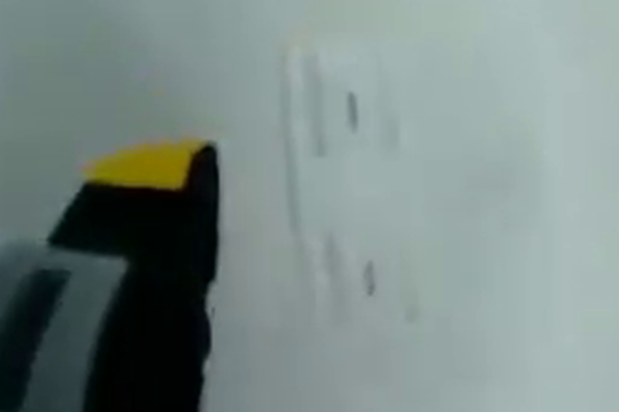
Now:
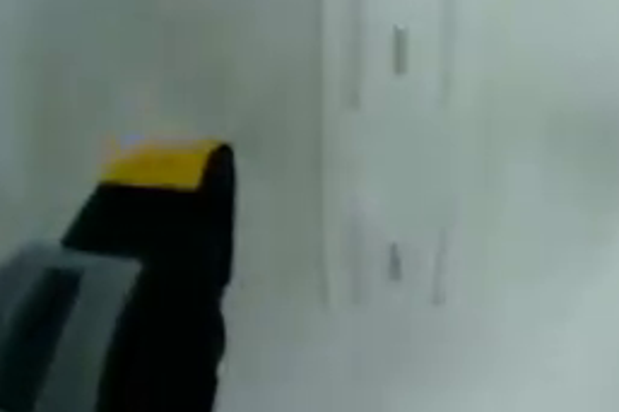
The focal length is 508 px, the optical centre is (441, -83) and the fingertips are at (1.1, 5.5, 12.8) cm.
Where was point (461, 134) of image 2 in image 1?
[408, 171]
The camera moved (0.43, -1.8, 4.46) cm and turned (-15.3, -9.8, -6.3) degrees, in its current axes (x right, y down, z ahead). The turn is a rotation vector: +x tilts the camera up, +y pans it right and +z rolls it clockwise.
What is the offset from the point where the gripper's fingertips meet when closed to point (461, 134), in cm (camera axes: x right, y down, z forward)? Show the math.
Match in image 1: (408, 171)
Lens distortion: too large to triangulate
Depth by eye ≈ 12.6 cm
Right of the camera ≈ 0.5 cm
Down from the camera ≈ 5.8 cm
From the fingertips = (right, down, depth) − fingertips = (0.5, 5.8, 12.6) − (1.1, 5.5, 12.8) = (-0.6, 0.3, -0.2) cm
Between the fingers? yes
